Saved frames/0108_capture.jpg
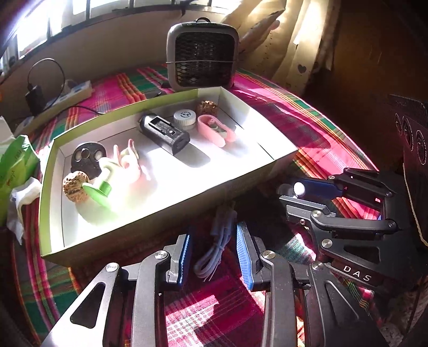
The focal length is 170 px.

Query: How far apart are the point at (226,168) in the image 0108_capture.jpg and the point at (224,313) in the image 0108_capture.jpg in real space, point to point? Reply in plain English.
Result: 13.1 cm or so.
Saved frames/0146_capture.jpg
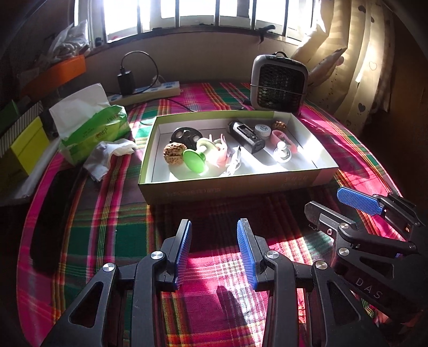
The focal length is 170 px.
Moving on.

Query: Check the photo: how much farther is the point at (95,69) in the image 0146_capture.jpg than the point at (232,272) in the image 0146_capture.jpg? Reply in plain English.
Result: Around 24.7 cm, I think.
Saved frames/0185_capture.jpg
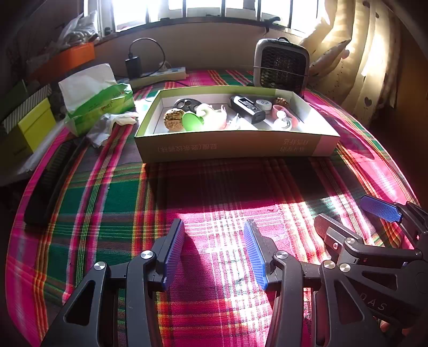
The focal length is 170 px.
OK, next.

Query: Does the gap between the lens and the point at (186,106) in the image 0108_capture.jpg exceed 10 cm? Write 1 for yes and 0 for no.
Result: 1
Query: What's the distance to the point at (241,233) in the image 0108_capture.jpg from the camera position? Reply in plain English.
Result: Somewhere near 10.4 cm.
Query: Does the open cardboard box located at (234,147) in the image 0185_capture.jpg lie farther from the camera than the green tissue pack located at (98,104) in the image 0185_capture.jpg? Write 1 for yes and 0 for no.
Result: 0
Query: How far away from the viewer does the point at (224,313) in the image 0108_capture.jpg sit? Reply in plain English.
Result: Looks like 9.0 cm.
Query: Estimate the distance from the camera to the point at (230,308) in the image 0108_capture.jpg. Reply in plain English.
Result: 9.3 cm, roughly.
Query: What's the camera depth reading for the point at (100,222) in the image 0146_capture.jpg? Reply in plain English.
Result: Approximately 15.5 cm.
